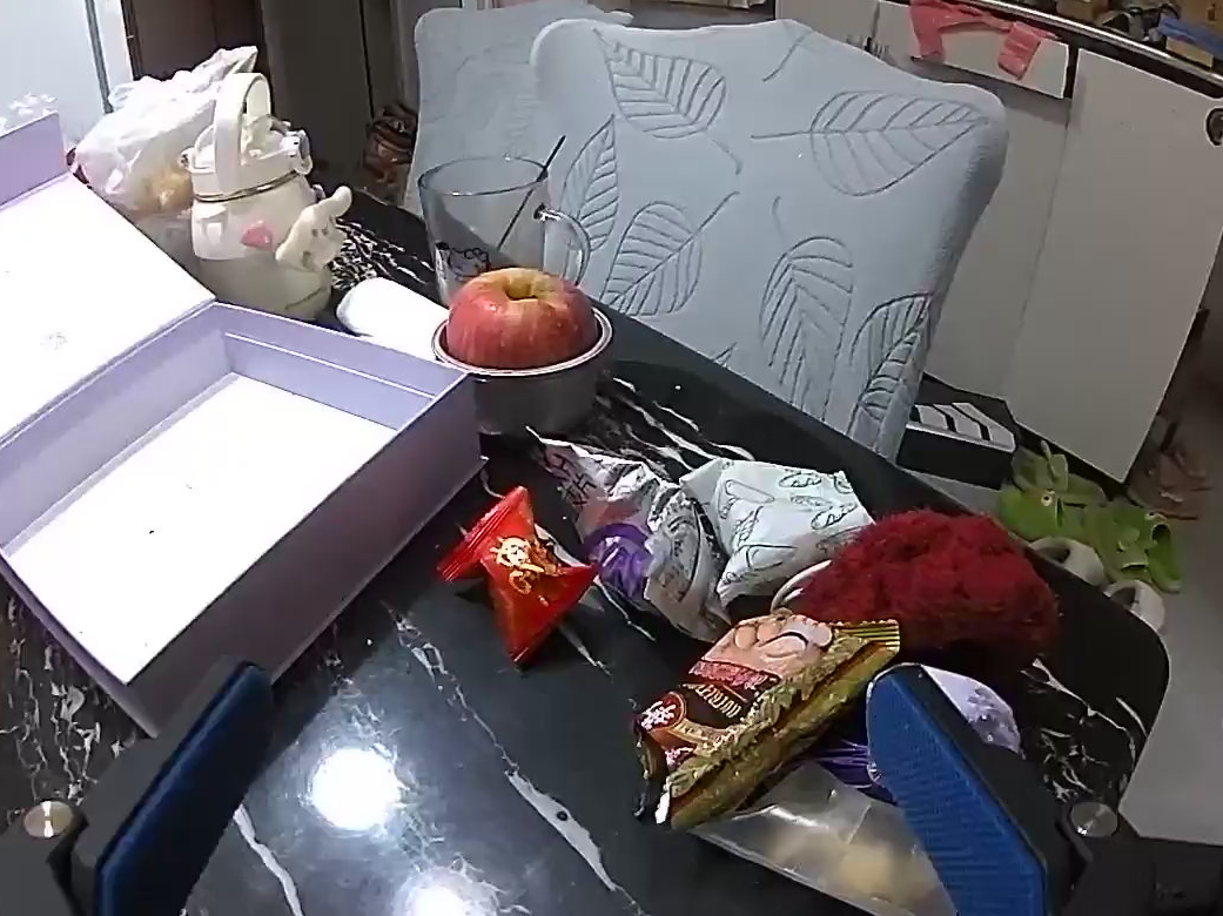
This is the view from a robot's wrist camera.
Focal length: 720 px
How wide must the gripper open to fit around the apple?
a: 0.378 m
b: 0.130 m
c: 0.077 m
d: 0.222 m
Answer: c: 0.077 m
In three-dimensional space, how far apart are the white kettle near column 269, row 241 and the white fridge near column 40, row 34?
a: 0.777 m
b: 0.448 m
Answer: a: 0.777 m
